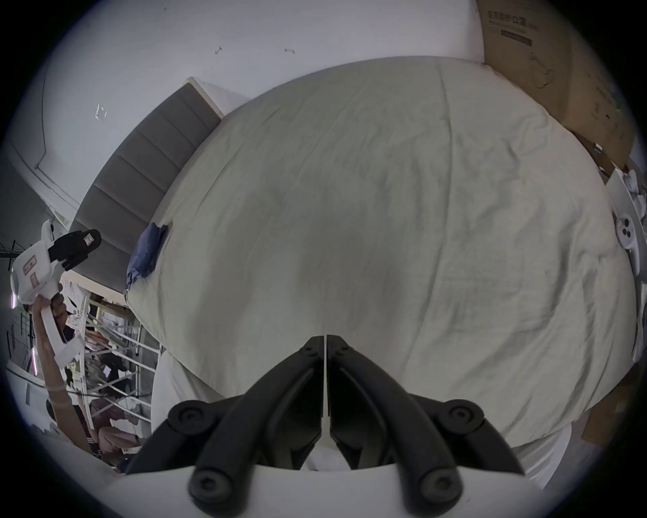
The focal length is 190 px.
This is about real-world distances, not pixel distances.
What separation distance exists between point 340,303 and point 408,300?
0.212 feet

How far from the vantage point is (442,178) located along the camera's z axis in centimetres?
19.0

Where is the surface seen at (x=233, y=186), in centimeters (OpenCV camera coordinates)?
(-18.5, -14.9, 34.9)

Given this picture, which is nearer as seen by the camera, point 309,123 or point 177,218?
point 309,123

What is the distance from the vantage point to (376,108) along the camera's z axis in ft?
0.97

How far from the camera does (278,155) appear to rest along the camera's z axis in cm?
33.2

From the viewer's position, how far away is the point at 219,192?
0.37 m

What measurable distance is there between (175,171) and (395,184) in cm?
99.9

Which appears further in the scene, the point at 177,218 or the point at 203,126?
the point at 203,126

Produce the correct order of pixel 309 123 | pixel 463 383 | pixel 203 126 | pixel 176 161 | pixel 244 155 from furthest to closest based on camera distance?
pixel 203 126 > pixel 176 161 > pixel 244 155 > pixel 309 123 > pixel 463 383

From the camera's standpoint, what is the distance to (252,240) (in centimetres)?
26.1

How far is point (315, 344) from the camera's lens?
93 millimetres

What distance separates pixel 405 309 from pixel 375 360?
0.05m

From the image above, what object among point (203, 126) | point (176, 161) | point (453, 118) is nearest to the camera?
point (453, 118)

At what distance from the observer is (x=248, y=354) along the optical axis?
7.78 inches

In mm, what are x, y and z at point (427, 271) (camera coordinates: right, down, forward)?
(97, 12, 162)

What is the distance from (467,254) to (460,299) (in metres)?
0.05

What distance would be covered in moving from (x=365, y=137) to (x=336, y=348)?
0.31m

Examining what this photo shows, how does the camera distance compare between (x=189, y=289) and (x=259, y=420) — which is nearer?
(x=259, y=420)

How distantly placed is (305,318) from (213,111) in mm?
1303

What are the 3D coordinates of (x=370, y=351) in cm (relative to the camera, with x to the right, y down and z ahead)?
(4.2, 8.2, 15.5)

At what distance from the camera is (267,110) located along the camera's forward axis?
52.4cm

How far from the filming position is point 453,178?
184mm
